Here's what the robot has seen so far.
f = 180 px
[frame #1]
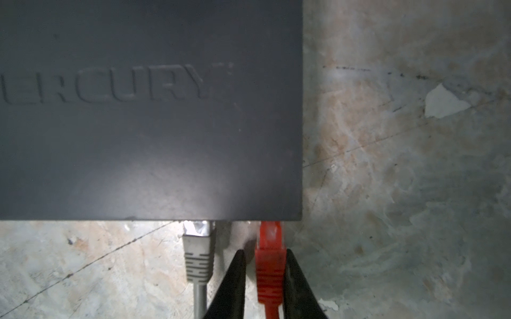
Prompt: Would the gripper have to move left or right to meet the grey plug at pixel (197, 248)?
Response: Left

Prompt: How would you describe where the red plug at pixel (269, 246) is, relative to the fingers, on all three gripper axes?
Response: Right 0.4 centimeters / up 1.9 centimeters / back 0.7 centimeters

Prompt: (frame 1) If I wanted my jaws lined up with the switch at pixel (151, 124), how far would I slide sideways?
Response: Left 4.2 centimeters

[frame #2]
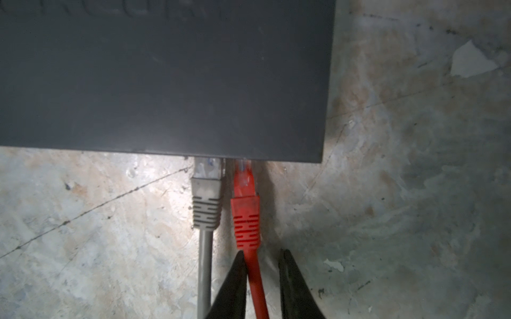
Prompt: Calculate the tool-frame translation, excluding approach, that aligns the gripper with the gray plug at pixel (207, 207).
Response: Left 2.2 centimeters / up 3.5 centimeters

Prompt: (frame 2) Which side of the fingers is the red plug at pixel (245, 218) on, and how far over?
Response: Left 0.7 centimeters

